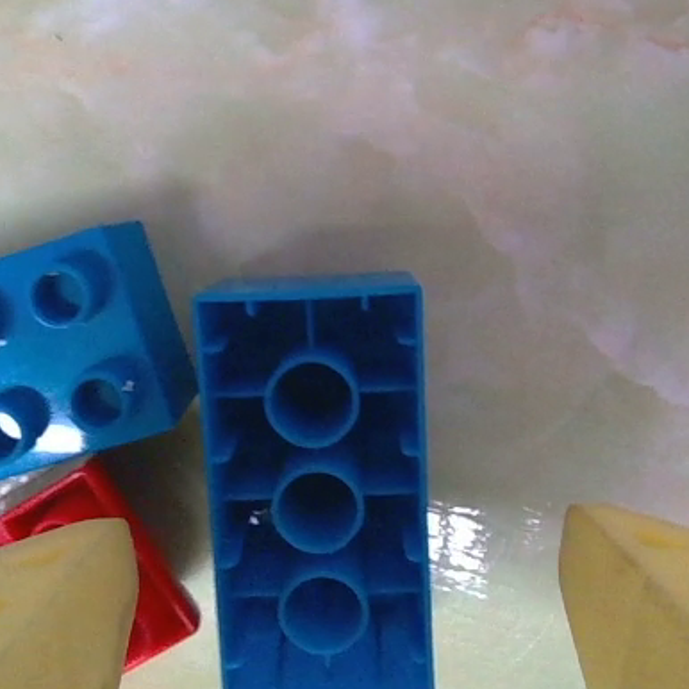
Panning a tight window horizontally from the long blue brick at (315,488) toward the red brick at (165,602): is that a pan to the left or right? left
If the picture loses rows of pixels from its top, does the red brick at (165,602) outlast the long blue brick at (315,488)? yes
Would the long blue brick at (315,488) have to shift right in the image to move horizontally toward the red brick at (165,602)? no
